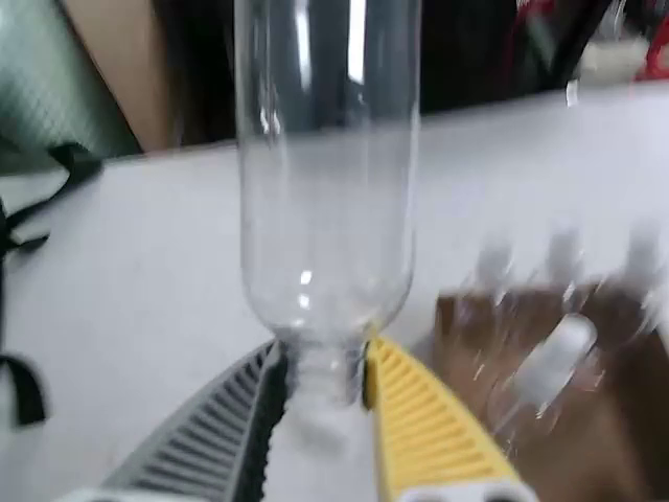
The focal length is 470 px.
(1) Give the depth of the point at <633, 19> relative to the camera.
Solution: 177.4 cm.
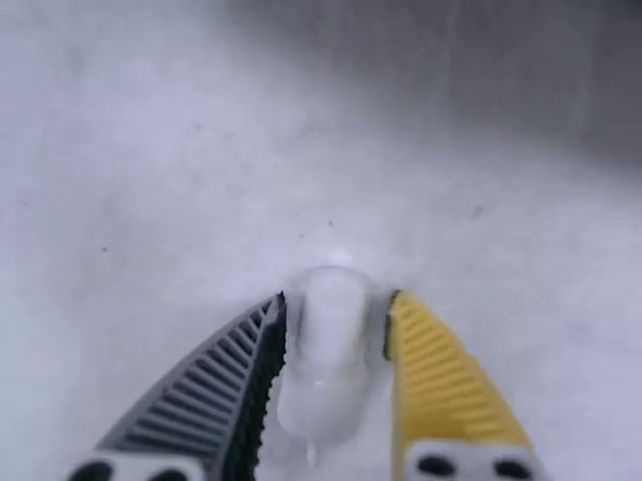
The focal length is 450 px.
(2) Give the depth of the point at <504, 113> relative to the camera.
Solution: 11.8 cm.
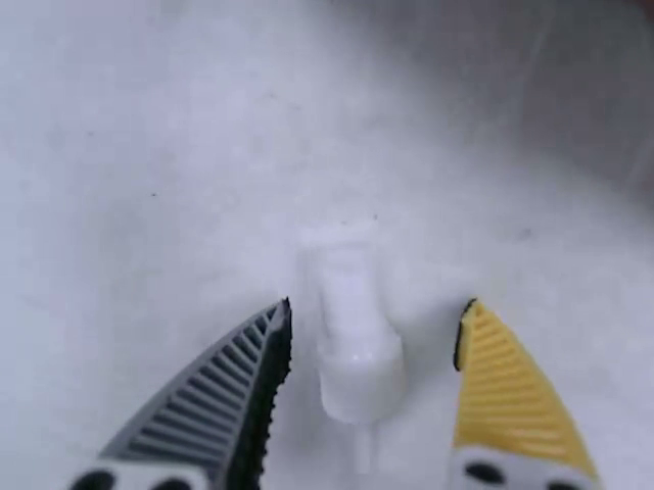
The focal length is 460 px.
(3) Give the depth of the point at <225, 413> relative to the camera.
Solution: 9.1 cm.
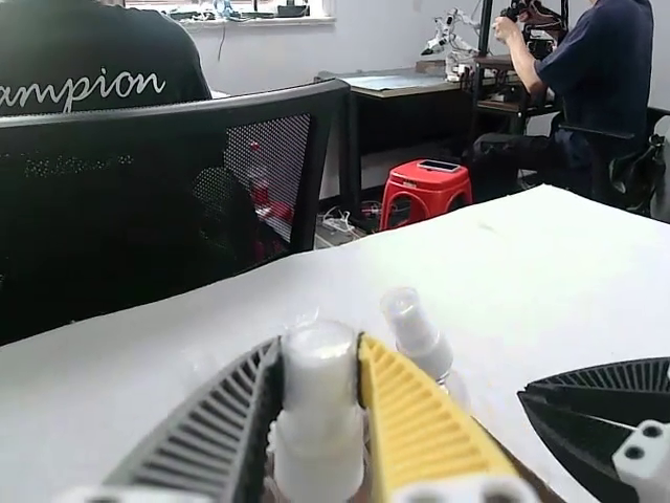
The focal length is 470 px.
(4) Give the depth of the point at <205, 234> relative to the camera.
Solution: 56.0 cm.
